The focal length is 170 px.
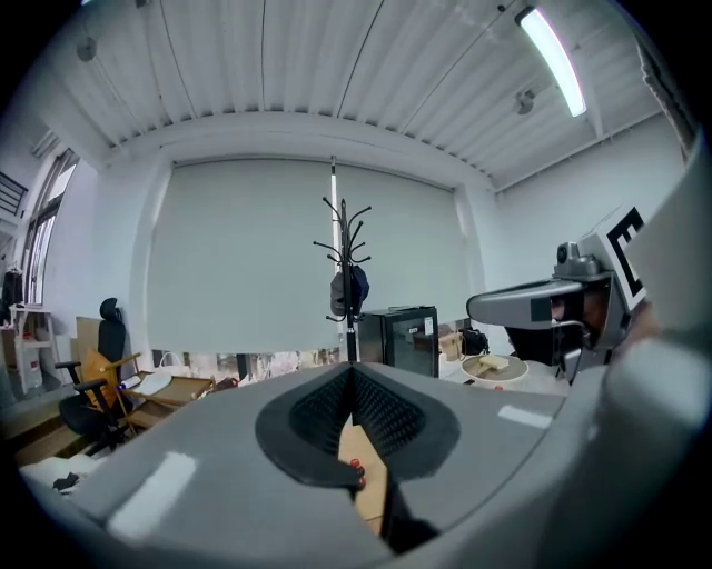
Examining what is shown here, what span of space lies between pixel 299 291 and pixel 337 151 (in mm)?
1473

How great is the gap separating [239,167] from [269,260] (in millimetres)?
1037

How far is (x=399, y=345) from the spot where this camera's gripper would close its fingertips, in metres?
0.853

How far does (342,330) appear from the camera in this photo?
1406 millimetres

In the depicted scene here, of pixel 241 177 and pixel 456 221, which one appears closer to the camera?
pixel 241 177

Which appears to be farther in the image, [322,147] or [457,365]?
[457,365]

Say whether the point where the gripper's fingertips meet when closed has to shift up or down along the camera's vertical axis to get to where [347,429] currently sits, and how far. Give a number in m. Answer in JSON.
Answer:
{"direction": "down", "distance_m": 0.733}

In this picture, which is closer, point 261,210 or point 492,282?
point 261,210

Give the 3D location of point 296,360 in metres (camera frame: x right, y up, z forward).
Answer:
(-0.466, -0.635, 1.259)

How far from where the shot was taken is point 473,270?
6.342ft

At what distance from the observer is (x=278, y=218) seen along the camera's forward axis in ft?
4.396

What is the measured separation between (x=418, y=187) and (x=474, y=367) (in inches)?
82.83

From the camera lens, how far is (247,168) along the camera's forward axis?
1.284 metres

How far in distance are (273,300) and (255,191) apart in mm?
1004

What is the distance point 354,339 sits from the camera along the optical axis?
35.07 inches

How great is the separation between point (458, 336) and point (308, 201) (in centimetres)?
209.9

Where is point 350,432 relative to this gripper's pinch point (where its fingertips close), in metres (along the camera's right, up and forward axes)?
(-0.023, -0.725, 0.591)

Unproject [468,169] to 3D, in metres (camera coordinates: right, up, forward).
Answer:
(1.678, 1.660, 1.901)

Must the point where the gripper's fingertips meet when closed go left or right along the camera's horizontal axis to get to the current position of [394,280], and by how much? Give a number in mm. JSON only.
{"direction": "right", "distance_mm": 383}

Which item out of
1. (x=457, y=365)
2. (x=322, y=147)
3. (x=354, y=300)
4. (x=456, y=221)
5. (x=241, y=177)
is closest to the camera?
(x=354, y=300)

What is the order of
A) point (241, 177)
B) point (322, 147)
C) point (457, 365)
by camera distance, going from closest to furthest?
point (241, 177) < point (322, 147) < point (457, 365)

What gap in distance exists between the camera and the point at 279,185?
1369 mm

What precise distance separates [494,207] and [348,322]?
9.885ft

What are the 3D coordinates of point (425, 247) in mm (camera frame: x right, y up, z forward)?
(799, 398, 1775)

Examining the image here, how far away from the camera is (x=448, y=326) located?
5.906 ft

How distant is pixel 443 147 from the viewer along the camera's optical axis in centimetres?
166.3

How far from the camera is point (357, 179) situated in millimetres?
1618
